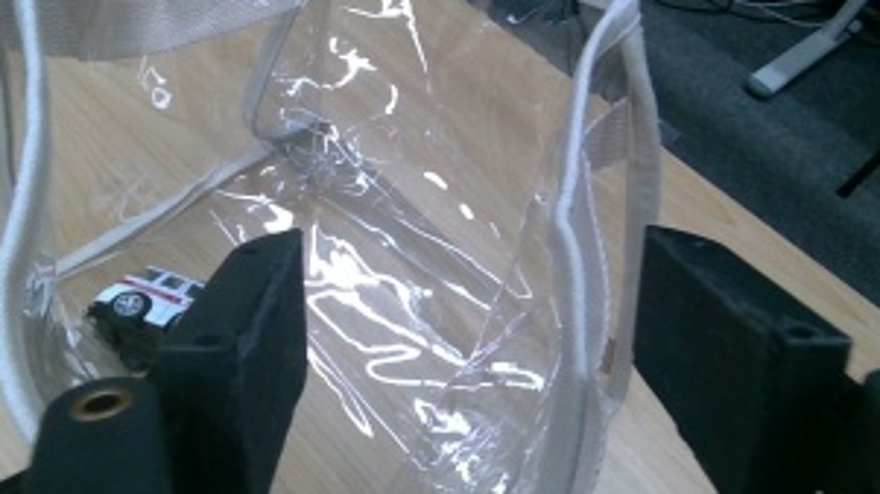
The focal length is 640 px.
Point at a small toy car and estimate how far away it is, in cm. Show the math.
Position in the image: (138, 308)
Edge pixels: (111, 346), (165, 269)
Size in pixels = sqrt((165 - 111)**2 + (346 - 269)**2) = 94 px
True size ~ 4.0 cm
Depth = focal length * true size / size in pixels = 640 * 4.0 / 94 = 27.2 cm
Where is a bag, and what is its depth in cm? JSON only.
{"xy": [255, 86], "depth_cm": 34.4}
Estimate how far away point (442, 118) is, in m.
0.41
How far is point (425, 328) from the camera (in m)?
0.33
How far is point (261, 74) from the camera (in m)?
0.34
